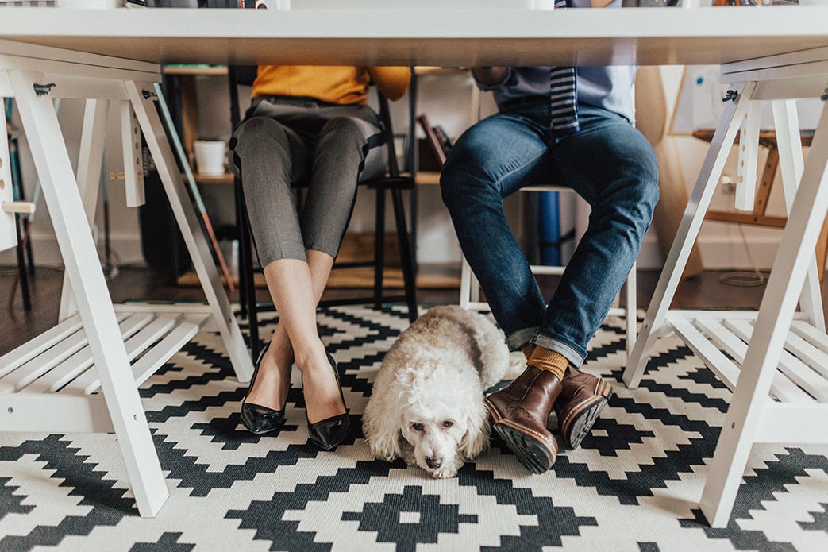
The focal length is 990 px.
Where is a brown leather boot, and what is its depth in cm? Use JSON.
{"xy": [527, 417], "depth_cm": 159.9}
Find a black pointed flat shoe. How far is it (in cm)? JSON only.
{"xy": [331, 424], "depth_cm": 169.9}
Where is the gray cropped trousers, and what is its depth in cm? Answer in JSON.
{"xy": [303, 162], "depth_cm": 190.5}
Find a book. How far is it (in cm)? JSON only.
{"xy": [432, 141], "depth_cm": 241.6}
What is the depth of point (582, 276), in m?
1.65
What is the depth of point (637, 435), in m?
1.76
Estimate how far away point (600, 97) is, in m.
1.92
